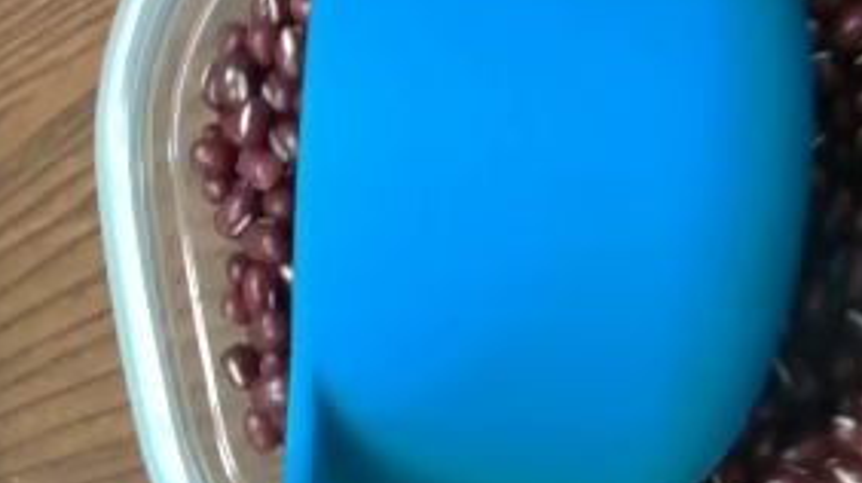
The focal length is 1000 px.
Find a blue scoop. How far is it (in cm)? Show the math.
Pixel: (560, 123)
Opposite edges: (295, 327), (771, 357)
Size in the image = sqrt((771 - 295)^2 + (357 - 327)^2) = 477 px
Actual size: about 4.8 cm
Depth = focal length * actual size / size in the image = 1000 * 4.8 / 477 = 10.1 cm
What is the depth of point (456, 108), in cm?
9.2
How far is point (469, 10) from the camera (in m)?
0.093
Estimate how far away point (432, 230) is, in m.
0.092
